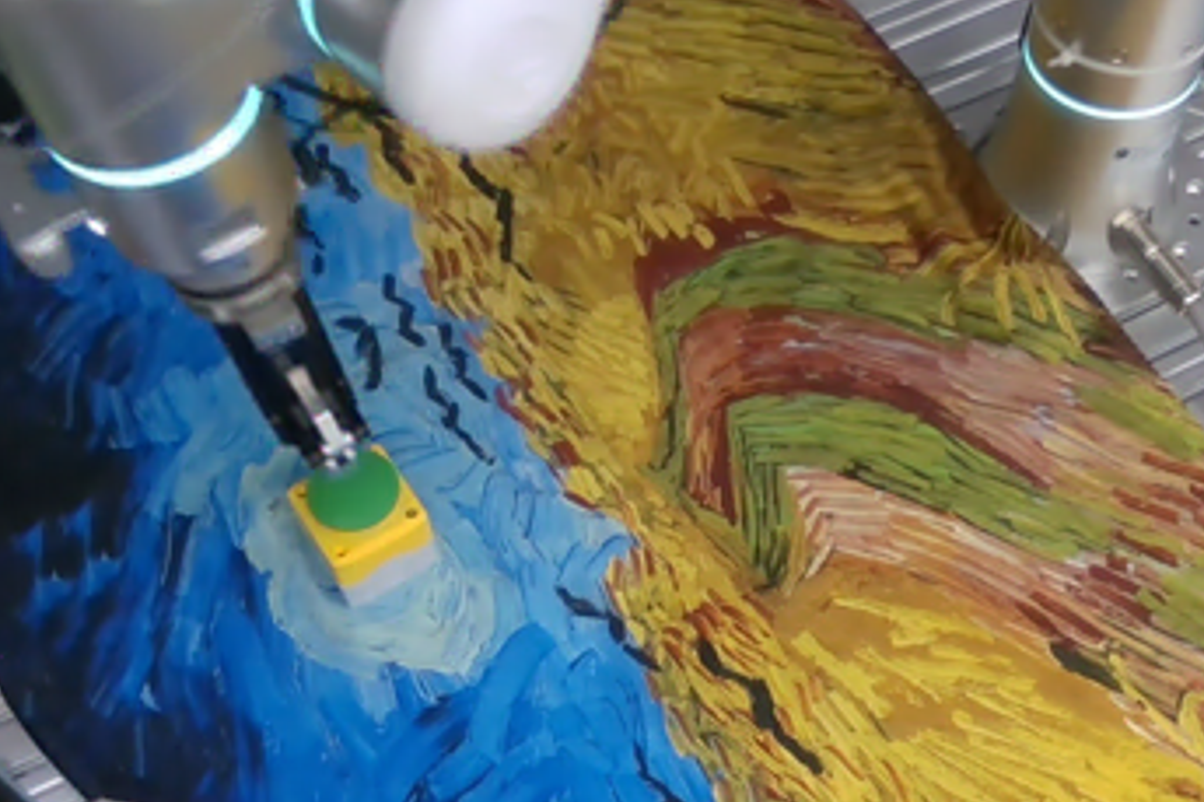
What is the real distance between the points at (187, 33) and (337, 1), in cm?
6.5
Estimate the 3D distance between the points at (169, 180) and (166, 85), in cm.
5.4
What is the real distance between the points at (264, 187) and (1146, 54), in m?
0.588
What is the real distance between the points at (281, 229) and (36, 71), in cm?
14.8
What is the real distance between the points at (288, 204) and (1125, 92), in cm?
58.0
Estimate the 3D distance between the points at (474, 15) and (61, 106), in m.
0.190
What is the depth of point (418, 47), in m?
0.640
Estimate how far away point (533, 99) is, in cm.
68.1
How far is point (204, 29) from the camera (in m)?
0.673
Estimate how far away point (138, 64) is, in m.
0.669
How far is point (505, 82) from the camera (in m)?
0.662
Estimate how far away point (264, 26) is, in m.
0.683
